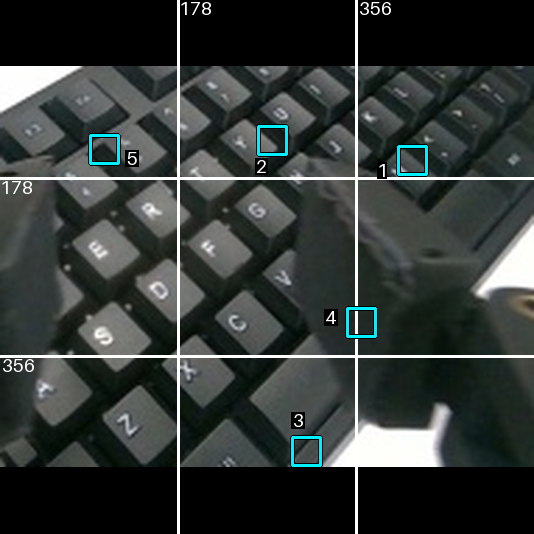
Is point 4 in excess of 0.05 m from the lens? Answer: yes
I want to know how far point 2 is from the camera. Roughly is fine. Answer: roughly 0.19 m
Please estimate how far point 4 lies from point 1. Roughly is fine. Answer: roughly 0.12 m
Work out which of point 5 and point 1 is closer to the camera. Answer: point 5
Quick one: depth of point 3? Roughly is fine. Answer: roughly 0.15 m
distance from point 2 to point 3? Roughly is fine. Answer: roughly 0.09 m
